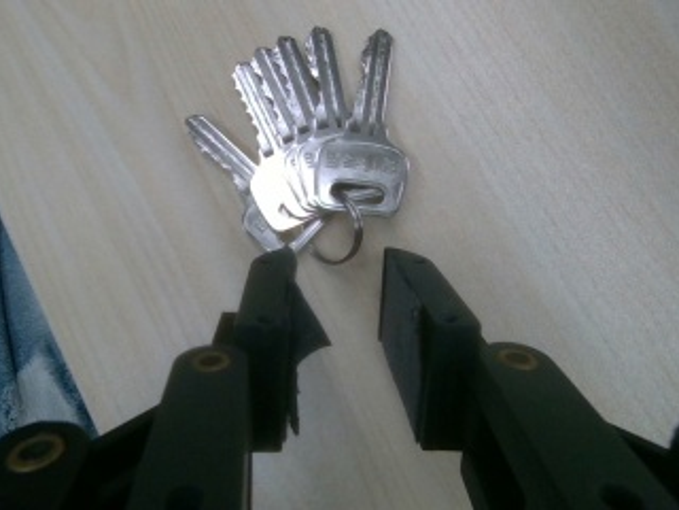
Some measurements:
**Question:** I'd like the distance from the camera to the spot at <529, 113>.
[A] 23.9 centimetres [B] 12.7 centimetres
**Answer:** B

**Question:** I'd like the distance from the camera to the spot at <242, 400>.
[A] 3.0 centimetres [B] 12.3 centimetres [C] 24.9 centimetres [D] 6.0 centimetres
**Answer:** D

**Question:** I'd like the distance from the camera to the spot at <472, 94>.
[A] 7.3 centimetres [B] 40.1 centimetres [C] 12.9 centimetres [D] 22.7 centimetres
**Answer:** C

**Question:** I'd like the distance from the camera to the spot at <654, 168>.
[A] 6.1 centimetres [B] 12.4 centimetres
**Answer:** B

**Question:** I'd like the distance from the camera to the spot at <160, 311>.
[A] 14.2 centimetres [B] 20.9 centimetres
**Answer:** A

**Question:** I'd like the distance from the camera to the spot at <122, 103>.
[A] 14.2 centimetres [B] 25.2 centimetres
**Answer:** A

